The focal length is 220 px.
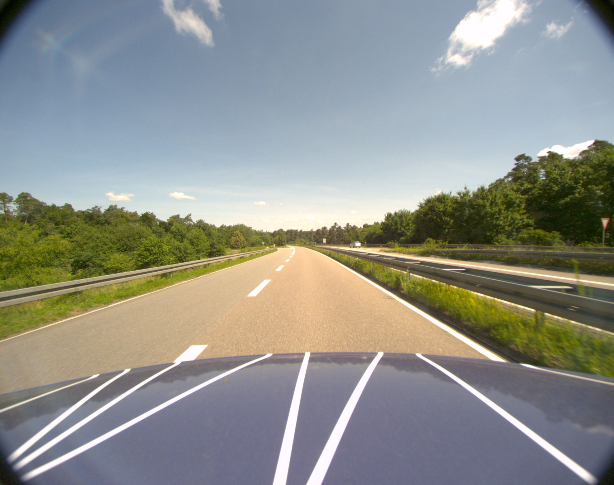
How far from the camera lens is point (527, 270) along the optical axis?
9460 mm

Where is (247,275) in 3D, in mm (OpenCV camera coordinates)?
(-3303, 1670, 11713)

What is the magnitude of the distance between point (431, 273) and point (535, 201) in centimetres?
3274

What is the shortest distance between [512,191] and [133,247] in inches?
2647

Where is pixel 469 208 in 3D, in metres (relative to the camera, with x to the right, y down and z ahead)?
(20.89, -4.71, 27.94)

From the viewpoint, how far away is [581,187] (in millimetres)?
22981

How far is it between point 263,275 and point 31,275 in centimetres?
2773

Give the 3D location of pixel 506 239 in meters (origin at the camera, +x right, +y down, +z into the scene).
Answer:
(20.98, -0.61, 22.84)

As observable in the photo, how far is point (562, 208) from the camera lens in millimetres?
23726

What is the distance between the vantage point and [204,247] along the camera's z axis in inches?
1927

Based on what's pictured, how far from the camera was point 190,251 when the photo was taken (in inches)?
1643

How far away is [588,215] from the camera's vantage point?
70.9 ft

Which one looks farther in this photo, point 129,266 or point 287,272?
point 129,266

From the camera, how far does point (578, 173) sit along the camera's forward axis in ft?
75.1

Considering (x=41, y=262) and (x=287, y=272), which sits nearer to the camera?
(x=287, y=272)

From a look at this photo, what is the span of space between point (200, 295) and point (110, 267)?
32549 millimetres

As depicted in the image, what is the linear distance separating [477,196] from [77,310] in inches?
1355

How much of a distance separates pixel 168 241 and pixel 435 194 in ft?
154

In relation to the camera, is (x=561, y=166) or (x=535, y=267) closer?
(x=535, y=267)

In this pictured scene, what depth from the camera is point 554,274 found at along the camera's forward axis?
8.44 meters

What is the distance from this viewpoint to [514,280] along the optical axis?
25.5 feet

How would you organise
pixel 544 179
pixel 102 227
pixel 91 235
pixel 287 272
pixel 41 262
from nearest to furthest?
1. pixel 287 272
2. pixel 41 262
3. pixel 544 179
4. pixel 91 235
5. pixel 102 227

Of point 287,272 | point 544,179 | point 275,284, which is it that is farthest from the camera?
point 544,179
